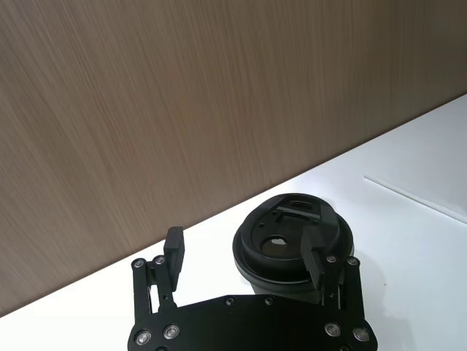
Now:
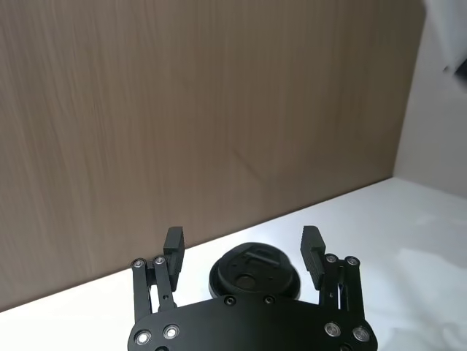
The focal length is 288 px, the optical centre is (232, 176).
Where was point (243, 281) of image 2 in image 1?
[271, 245]
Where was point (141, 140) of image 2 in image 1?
[145, 96]
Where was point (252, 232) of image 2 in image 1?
[300, 180]
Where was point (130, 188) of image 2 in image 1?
[147, 153]
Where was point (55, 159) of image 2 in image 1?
[57, 134]
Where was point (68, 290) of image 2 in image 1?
[111, 266]
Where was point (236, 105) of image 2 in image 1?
[251, 30]
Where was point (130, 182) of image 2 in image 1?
[146, 146]
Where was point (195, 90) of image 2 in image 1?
[196, 20]
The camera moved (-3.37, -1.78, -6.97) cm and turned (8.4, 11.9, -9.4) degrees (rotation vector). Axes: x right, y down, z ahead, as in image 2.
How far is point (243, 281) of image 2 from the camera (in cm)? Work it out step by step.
In image 1: (271, 245)
Lens distortion: small
Without the rotation = (271, 245) rotated by (-8.4, -11.9, 9.4) degrees = (196, 292)
Disparity in x = 196 - 243 = -47 px
Pixels from centre = 196 - 232 = -36 px
Depth = (focal length * move right - pixels from centre * move ahead) / disparity = (288 * (-3.37) - (-36) * (-6.97)) / (-47) = (-970.56 - 250.92) / (-47) = -1221.48 / (-47) = 26.0 cm
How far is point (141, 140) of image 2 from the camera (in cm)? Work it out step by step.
In image 1: (145, 96)
Lens distortion: small
Without the rotation = (145, 96) rotated by (-8.4, -11.9, 9.4) degrees = (91, 117)
Disparity in x = 91 - 141 = -50 px
Pixels from centre = 91 - 232 = -141 px
Depth = (focal length * move right - pixels from centre * move ahead) / disparity = (288 * (-3.37) - (-141) * (-6.97)) / (-50) = (-970.56 - 982.77) / (-50) = -1953.33 / (-50) = 39.1 cm
